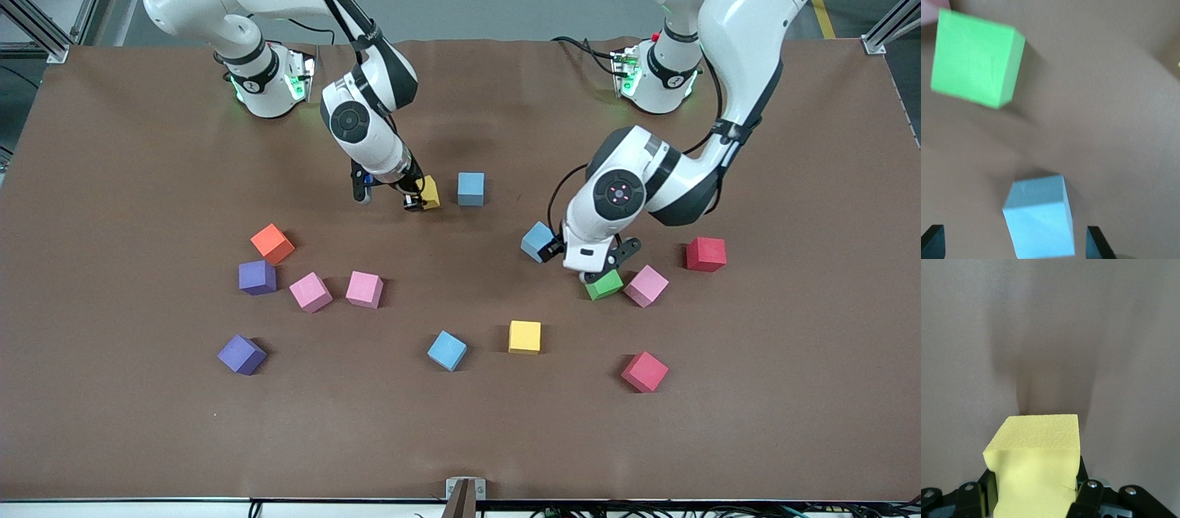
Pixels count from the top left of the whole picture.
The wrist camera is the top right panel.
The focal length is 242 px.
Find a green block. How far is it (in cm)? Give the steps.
Pixel: (976, 61)
Edge pixels: (964, 98), (985, 20)
Size in pixels = sqrt((985 - 964)**2 + (98 - 20)**2) = 81 px
Physical size ~ 6.2 cm
Distance = focal length * physical size / size in pixels = 242 * 6.2 / 81 = 18.5 cm
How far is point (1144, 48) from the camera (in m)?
0.224
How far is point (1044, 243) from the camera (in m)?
0.235
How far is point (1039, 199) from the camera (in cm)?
23.5
